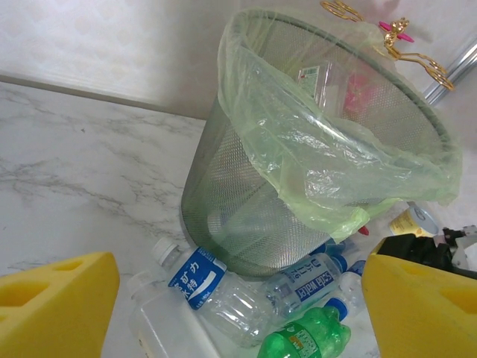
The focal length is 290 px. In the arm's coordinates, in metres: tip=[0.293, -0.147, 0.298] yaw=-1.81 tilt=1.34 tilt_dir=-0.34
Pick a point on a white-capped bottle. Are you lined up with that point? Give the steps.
White-capped bottle: pixel (214, 291)
Going straight down, the gripper lands: below the image
Offset right in the image ≈ 0.069 m
Offset up in the image ≈ 0.102 m
Image right, in the arm's axes = (cos(yaw), sin(yaw)) = (cos(-1.81), sin(-1.81)) = (-0.237, -0.972)
Image up, in the arm's axes = (-sin(yaw), cos(yaw)) = (0.972, -0.237)
Move = offset right · image right + offset up · image up = 0.069 · (-0.237, -0.972) + 0.102 · (0.972, -0.237) = (0.083, -0.091) m
Goal = tip + move = (0.293, -0.147) + (0.083, -0.091) = (0.376, -0.238) m
Distance to move = √(0.083² + (-0.091)²) = 0.123 m
Lined up (within 0.02 m)? 0.123 ≥ 0.02, so no
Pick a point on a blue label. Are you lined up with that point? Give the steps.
Blue label: pixel (201, 274)
Going straight down, the gripper lands: below the image
Offset right in the image ≈ 0.050 m
Offset up in the image ≈ 0.116 m
Image right, in the arm's axes = (cos(yaw), sin(yaw)) = (cos(-1.81), sin(-1.81)) = (-0.237, -0.972)
Image up, in the arm's axes = (-sin(yaw), cos(yaw)) = (0.972, -0.237)
Move = offset right · image right + offset up · image up = 0.050 · (-0.237, -0.972) + 0.116 · (0.972, -0.237) = (0.101, -0.076) m
Goal = tip + move = (0.293, -0.147) + (0.101, -0.076) = (0.394, -0.223) m
Distance to move = √(0.101² + (-0.076)²) = 0.126 m
Lined up (within 0.02 m)? 0.126 ≥ 0.02, so no
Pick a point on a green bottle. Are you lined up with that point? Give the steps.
Green bottle: pixel (315, 335)
Going straight down, the gripper lands: below the image
Offset right in the image ≈ 0.198 m
Offset up in the image ≈ 0.071 m
Image right, in the arm's axes = (cos(yaw), sin(yaw)) = (cos(-1.81), sin(-1.81)) = (-0.237, -0.972)
Image up, in the arm's axes = (-sin(yaw), cos(yaw)) = (0.972, -0.237)
Move = offset right · image right + offset up · image up = 0.198 · (-0.237, -0.972) + 0.071 · (0.972, -0.237) = (0.022, -0.209) m
Goal = tip + move = (0.293, -0.147) + (0.022, -0.209) = (0.315, -0.356) m
Distance to move = √(0.022² + (-0.209)²) = 0.210 m
Lined up (within 0.02 m)? 0.210 ≥ 0.02, so no
